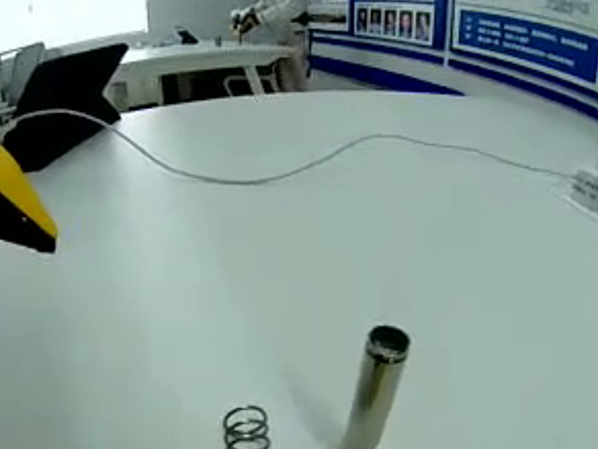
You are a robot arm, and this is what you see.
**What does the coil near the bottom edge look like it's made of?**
Metal wire

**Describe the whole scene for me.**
A white table holds a shiny upright metal cylinder and a small coil spring near the front, with a thin pale cable running across it farther back. A yellow and black object pokes in from the left, near a black angular item. Behind the table are another white table and a wall with blue and white display boards.

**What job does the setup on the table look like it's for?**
Probably assembling small parts

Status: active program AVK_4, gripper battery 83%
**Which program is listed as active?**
The active program is AVK_4.

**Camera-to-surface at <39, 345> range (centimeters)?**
The depth is 17.5 cm.

